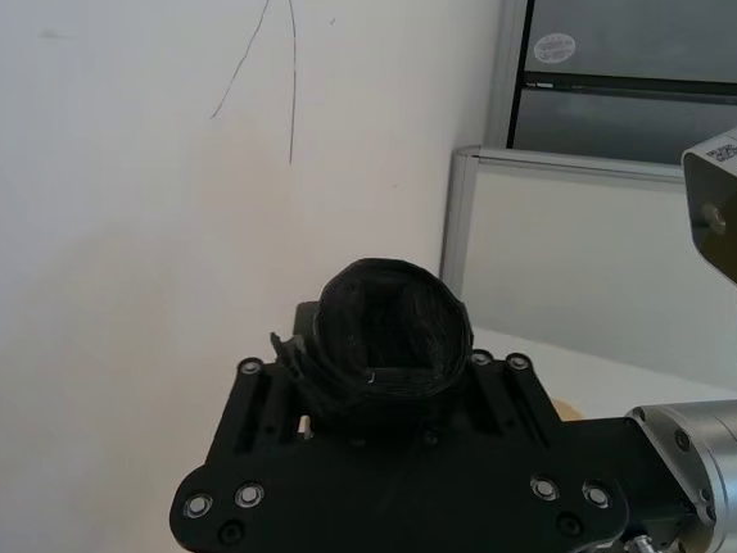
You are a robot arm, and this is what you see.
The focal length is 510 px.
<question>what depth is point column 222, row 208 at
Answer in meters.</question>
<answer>about 0.323 meters</answer>
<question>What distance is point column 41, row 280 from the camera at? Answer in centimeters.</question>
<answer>about 20.6 centimeters</answer>
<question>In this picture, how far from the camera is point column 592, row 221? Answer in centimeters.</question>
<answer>about 93.7 centimeters</answer>
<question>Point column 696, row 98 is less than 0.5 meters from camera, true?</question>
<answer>no</answer>
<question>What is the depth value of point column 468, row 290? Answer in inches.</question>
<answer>about 42.1 inches</answer>
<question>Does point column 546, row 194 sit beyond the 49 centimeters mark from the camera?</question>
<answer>yes</answer>
